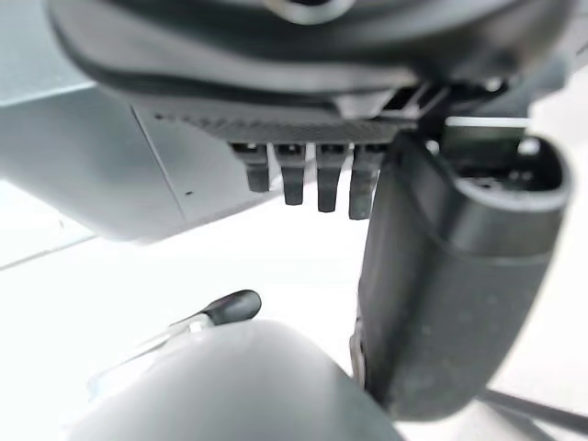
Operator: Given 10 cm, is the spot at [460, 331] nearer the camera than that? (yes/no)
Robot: yes
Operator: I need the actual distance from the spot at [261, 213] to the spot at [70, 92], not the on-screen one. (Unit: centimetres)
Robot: 44.3 cm
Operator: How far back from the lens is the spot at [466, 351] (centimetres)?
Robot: 6.4 cm
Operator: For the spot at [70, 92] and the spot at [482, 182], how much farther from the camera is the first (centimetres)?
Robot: 13.0 cm
